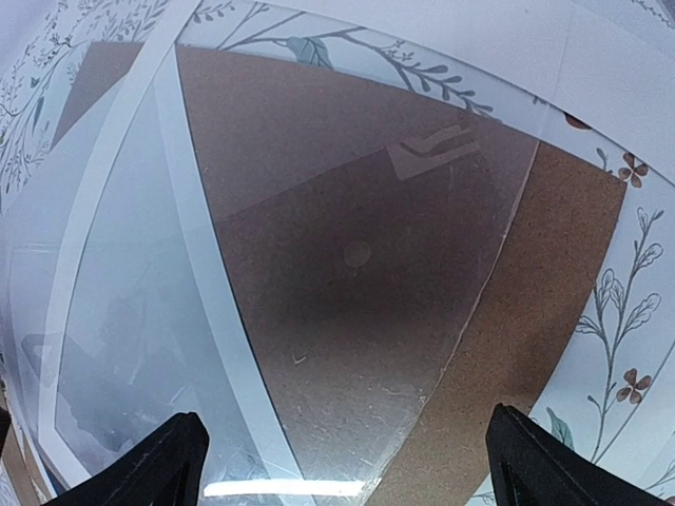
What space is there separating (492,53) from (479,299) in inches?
3.42

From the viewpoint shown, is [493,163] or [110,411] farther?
[110,411]

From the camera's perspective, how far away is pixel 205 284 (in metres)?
0.140

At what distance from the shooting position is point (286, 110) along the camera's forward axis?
0.130 m

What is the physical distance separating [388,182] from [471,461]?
0.103 meters

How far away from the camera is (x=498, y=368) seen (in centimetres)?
10.6

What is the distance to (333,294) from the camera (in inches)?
4.86

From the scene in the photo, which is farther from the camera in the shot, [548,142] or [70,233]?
[70,233]

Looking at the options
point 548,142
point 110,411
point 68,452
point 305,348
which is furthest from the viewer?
point 68,452

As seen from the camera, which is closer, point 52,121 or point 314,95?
point 314,95

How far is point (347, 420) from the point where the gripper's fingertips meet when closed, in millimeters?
30

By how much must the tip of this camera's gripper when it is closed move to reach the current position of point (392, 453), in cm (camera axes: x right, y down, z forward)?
(1.8, 2.2, 2.3)

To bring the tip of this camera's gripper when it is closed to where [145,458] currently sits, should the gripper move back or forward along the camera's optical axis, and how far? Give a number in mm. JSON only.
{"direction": "back", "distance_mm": 28}

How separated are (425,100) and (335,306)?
0.256ft

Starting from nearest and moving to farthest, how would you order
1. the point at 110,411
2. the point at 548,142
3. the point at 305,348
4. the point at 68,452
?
the point at 548,142 → the point at 305,348 → the point at 110,411 → the point at 68,452

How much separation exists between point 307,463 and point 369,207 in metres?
0.102

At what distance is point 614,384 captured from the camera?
0.093 meters

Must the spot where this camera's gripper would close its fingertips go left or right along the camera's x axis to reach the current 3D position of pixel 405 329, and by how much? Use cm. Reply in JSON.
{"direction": "right", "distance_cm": 2.0}

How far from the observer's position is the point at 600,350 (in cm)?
9.6

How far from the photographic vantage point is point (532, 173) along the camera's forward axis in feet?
0.341

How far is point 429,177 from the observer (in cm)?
11.4

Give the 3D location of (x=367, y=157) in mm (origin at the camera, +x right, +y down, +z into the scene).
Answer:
(10, -32, 121)

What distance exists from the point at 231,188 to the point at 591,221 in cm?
13.2

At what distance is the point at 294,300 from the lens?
0.419ft

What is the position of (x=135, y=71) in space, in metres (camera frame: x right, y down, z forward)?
(-0.113, -0.100, 0.160)

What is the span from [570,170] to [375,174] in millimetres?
67

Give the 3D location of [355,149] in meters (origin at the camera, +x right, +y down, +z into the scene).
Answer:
(0.006, -0.035, 0.122)
